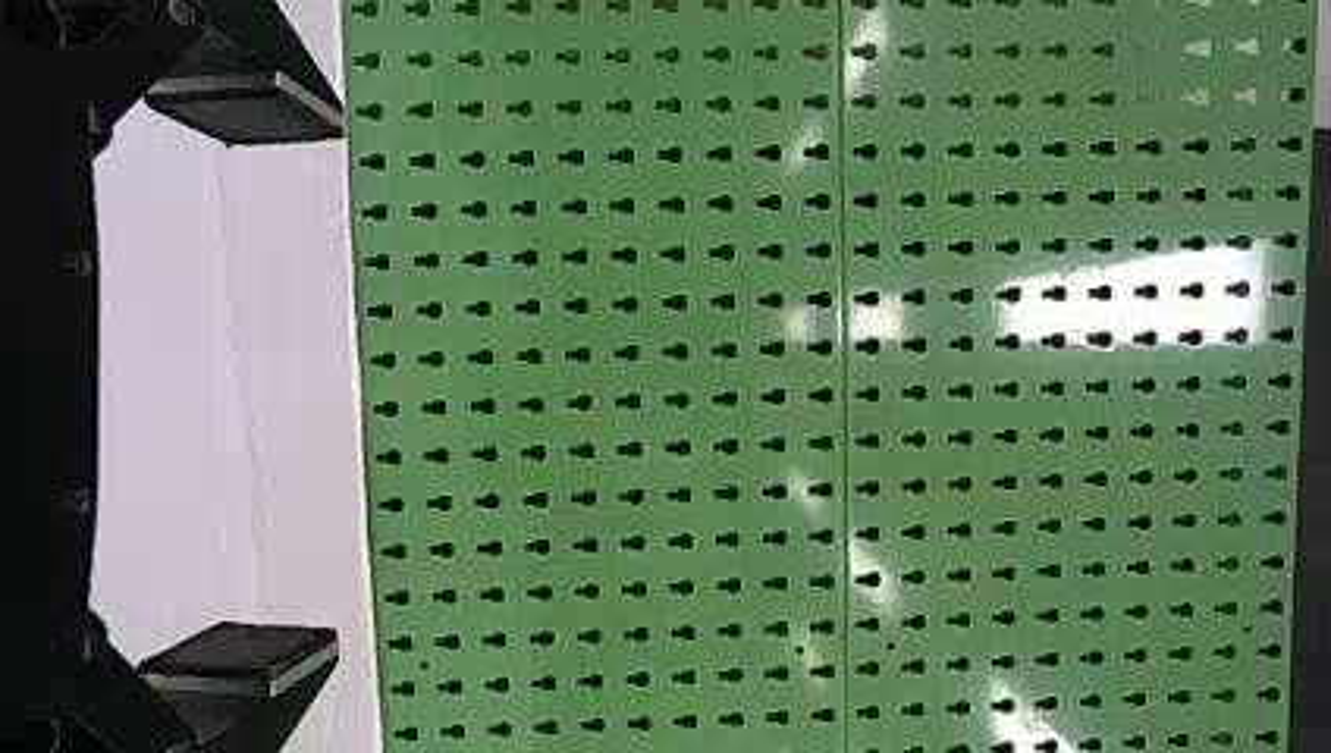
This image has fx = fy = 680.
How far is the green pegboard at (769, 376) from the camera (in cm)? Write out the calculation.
Real span ≈ 99.1 cm
Edge pixels: (365, 376), (1294, 376)
Span in pixels = 1294 - 365 = 929 px
Depth = focal length × real span / span in pixels = 680 × 99.1 / 929 = 72.5 cm
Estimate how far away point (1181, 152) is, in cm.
70.4
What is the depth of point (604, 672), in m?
0.720
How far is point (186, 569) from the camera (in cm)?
56.8
